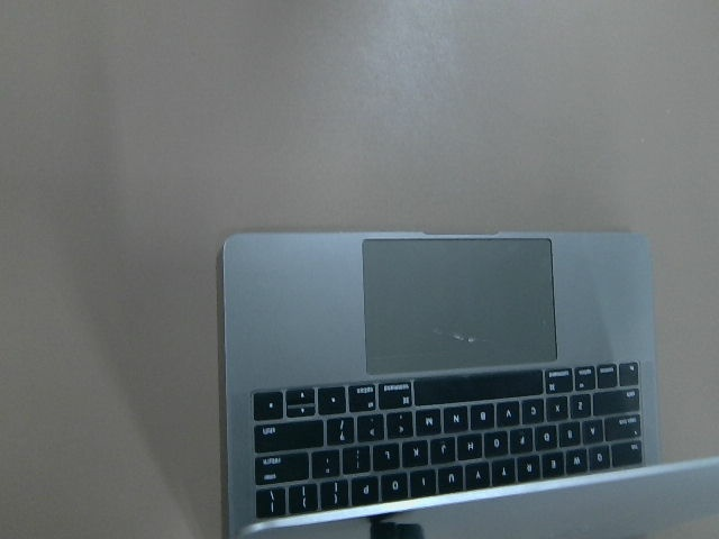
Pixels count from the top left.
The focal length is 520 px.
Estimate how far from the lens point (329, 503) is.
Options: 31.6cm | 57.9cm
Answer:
31.6cm
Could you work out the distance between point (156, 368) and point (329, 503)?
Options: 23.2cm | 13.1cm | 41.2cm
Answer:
13.1cm
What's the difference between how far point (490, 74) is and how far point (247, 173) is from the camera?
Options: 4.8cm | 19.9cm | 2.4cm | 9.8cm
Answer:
4.8cm
